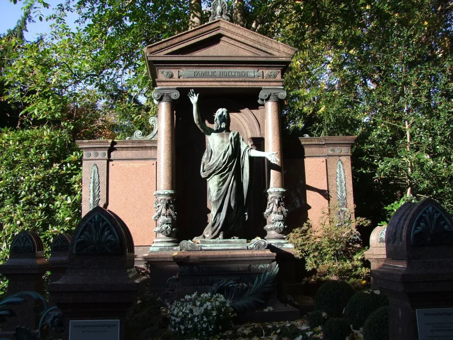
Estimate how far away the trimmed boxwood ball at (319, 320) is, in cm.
696.1
